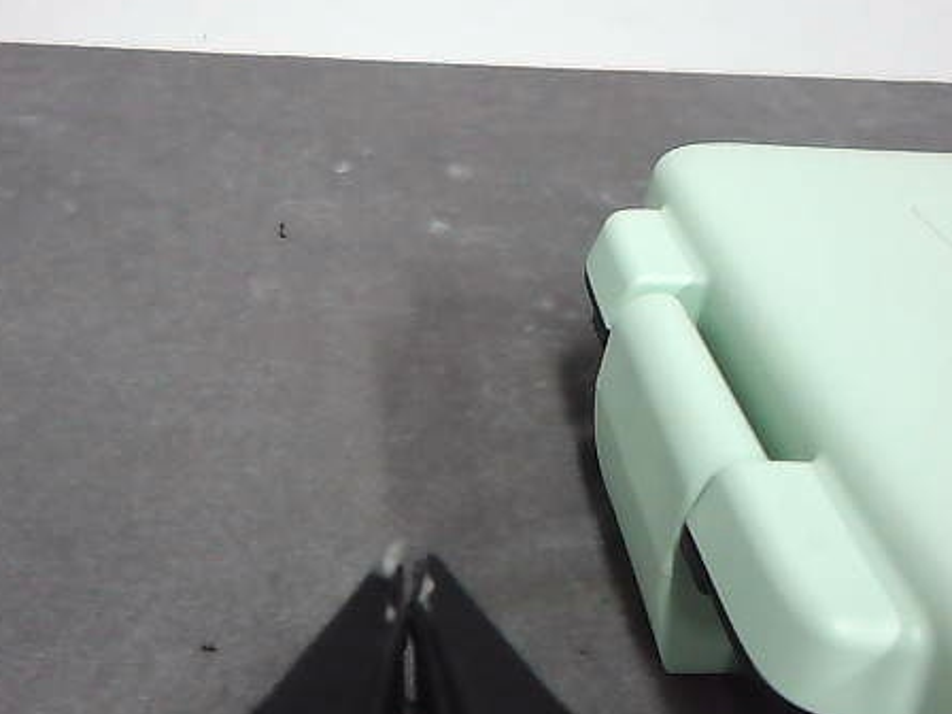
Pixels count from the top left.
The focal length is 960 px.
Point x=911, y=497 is 8 centimeters above the table.
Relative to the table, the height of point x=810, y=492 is 8 centimeters.
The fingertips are 11 centimeters off the table.
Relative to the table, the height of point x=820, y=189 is 9 centimeters.
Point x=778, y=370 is 8 centimeters above the table.
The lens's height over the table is 21 centimeters.
